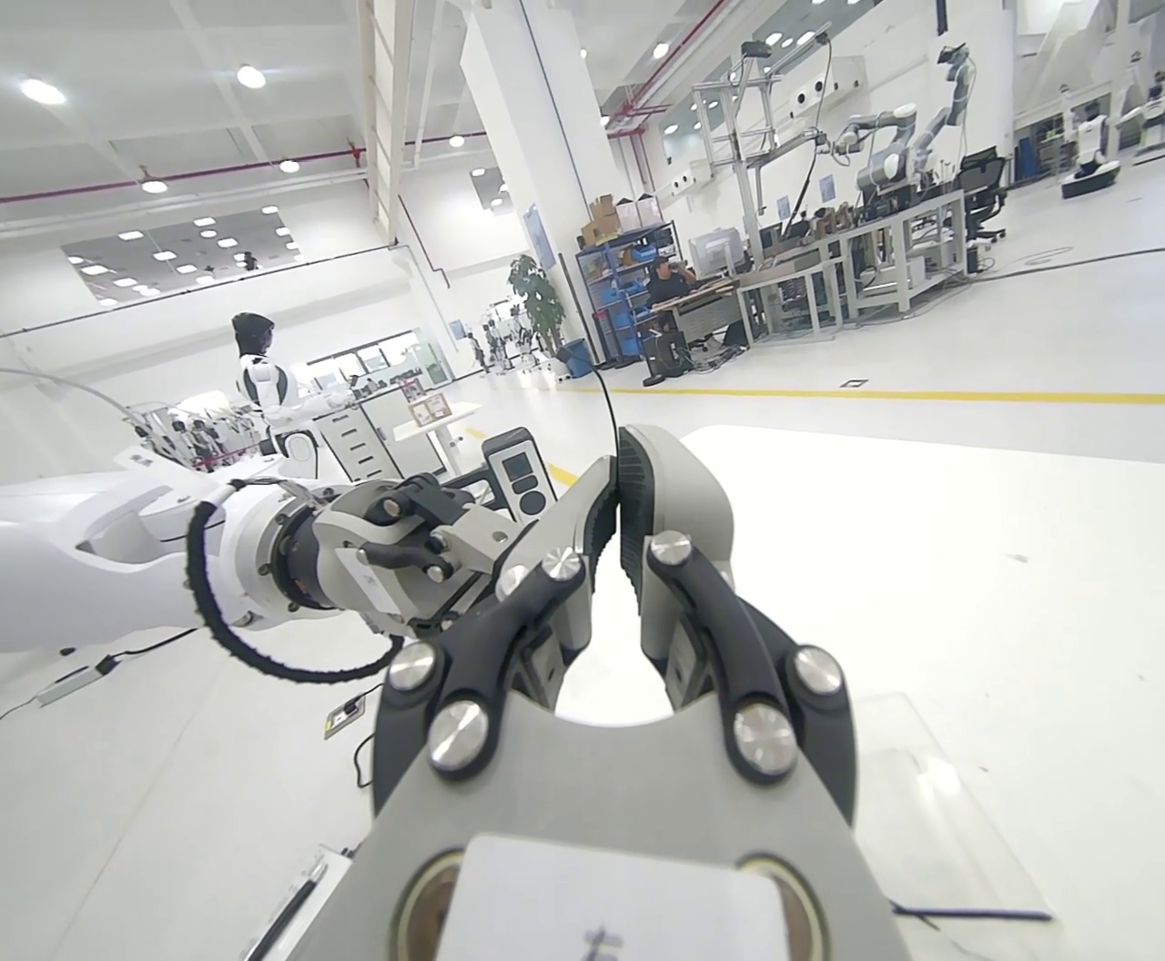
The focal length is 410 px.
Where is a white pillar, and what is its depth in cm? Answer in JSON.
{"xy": [528, 78], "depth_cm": 400.2}
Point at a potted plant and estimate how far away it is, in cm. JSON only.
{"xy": [528, 278], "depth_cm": 523.8}
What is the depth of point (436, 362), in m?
6.527
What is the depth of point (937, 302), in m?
3.347
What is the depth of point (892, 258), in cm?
350.9
